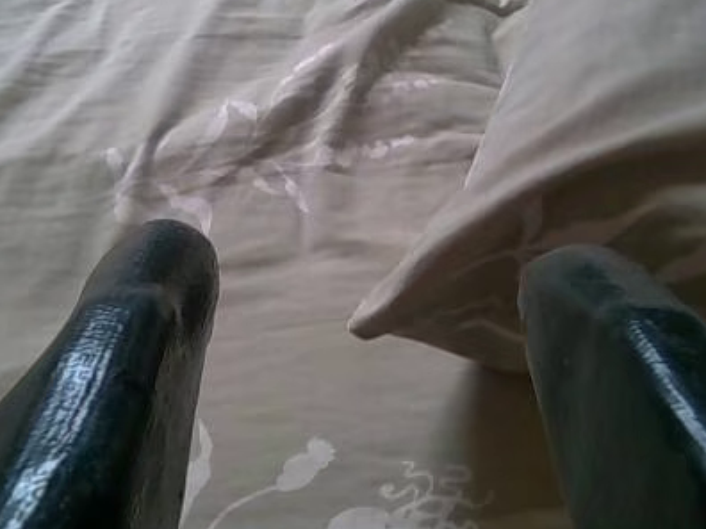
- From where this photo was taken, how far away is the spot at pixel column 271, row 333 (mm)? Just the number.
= 375
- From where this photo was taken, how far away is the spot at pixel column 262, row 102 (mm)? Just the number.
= 454
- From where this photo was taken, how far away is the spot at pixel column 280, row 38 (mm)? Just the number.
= 486
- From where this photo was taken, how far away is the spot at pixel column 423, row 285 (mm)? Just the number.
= 298
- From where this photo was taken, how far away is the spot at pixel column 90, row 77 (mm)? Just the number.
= 481
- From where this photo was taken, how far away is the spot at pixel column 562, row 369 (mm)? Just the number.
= 91
